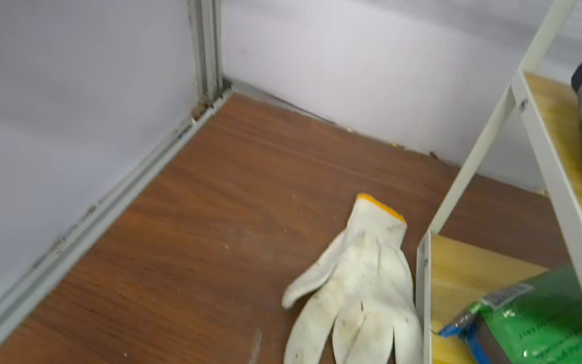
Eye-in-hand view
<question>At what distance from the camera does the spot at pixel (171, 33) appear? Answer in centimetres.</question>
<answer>46.5 cm</answer>
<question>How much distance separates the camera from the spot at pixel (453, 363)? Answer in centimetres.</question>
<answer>25.0 cm</answer>
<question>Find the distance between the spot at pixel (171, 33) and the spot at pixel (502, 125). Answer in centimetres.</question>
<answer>40.7 cm</answer>
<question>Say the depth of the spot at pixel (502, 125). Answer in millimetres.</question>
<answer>245 mm</answer>
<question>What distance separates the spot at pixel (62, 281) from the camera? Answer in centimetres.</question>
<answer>31.2 cm</answer>
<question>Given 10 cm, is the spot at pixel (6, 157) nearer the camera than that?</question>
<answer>No</answer>
